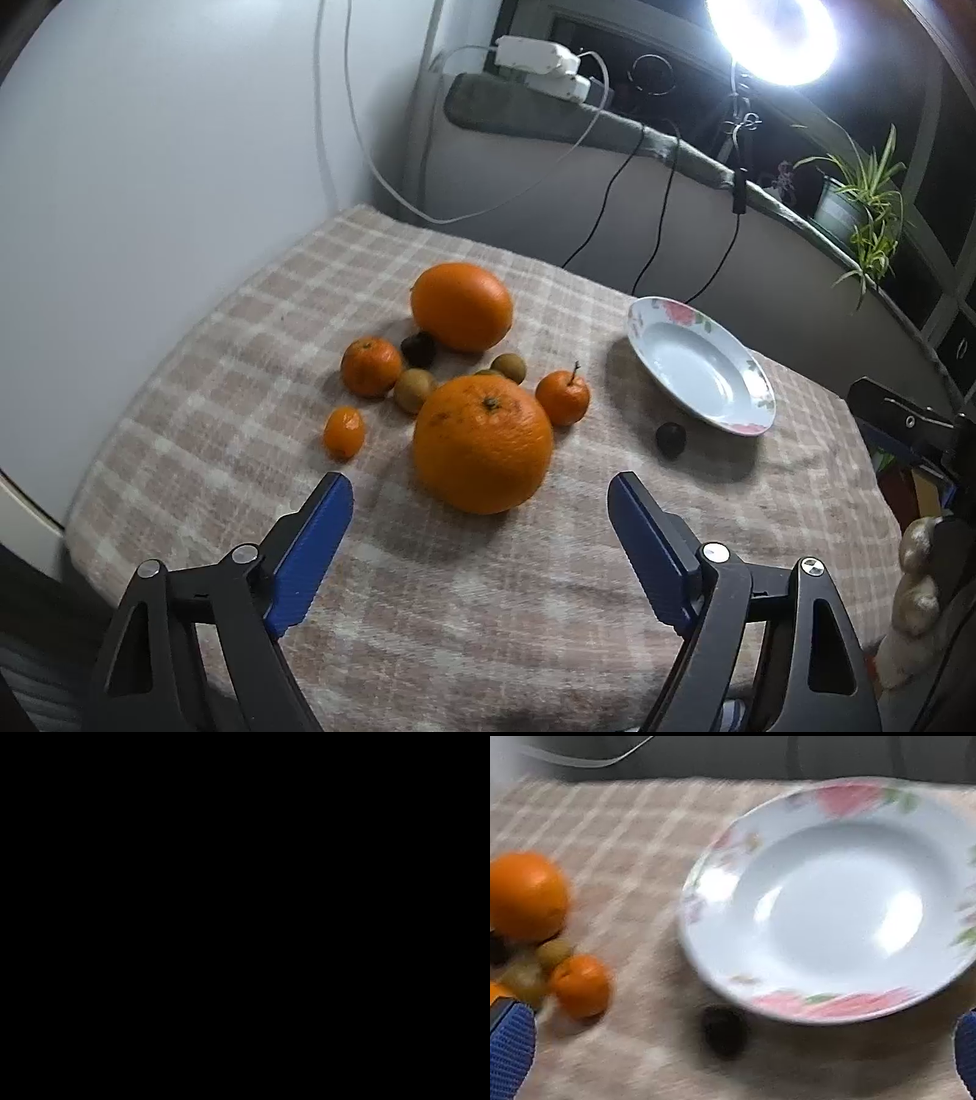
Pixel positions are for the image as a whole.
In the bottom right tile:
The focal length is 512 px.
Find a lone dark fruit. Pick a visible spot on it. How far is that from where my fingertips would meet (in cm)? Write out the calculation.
Where the fingertips would meet: at (745, 1002), depth ≈ 12.9 cm
Lone dark fruit: at (723, 1030), depth ≈ 24.8 cm
Ahead = object depth − fingertip depth = 24.8 − 12.9 = 11.9 cm
Right of the fingertips ≈ -1.0 cm
Down from the fingertips ≈ 4.8 cm
Total distance = √(ahead² + right² + down²) = √(11.9² + (-1.0)² + 4.8²) = 12.9 cm
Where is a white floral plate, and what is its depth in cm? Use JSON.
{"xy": [844, 909], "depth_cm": 29.4}
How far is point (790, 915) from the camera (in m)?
0.302
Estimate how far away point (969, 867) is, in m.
0.265
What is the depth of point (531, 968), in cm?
30.8
